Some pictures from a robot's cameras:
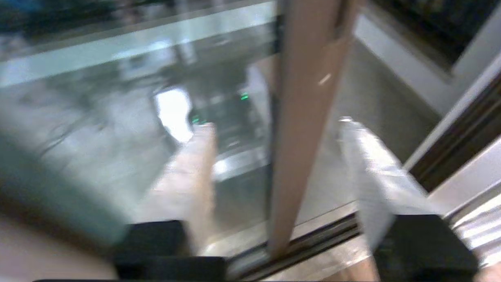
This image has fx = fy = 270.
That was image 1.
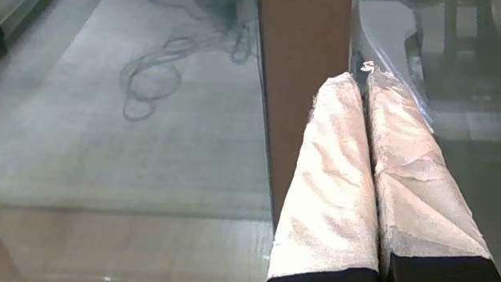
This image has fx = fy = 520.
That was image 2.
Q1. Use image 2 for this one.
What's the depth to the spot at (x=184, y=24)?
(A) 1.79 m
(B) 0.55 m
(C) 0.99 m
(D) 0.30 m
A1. B

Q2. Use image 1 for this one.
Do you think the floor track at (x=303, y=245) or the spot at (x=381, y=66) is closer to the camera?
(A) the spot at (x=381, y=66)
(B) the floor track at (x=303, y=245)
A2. B

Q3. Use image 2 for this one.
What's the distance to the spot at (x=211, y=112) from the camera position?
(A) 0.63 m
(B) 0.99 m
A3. A

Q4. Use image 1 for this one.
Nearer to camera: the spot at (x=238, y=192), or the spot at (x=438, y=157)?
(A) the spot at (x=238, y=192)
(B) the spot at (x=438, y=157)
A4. B

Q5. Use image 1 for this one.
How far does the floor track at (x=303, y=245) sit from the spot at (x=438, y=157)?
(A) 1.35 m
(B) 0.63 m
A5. B

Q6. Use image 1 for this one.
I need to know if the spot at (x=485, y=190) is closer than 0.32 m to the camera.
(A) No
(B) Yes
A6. A

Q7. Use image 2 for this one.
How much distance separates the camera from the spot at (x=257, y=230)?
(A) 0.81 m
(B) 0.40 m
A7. A

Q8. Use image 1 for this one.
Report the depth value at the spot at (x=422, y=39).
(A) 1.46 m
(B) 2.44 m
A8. A

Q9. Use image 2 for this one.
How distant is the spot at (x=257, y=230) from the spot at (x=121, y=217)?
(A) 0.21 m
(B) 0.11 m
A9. A

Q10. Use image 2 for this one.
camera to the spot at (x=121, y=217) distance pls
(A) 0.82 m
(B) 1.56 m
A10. A

